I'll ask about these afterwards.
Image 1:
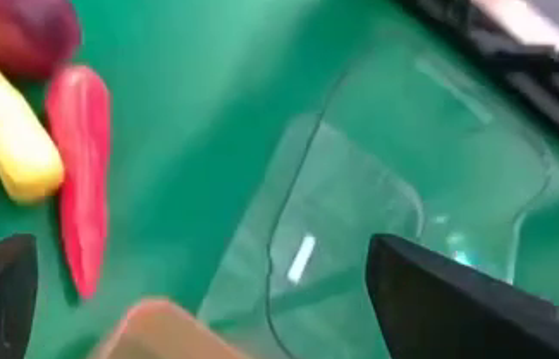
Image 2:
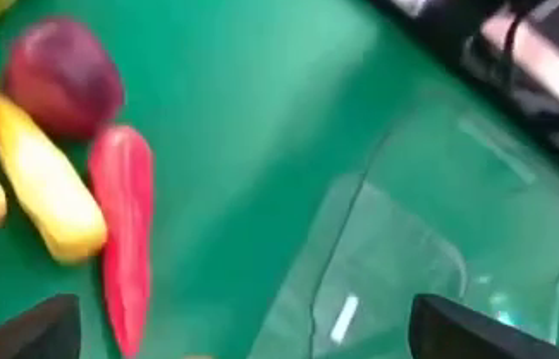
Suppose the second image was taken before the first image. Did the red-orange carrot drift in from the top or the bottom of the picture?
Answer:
the bottom
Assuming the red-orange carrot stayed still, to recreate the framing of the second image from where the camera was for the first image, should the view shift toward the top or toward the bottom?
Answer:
toward the top
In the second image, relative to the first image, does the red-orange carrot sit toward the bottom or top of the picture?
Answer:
bottom
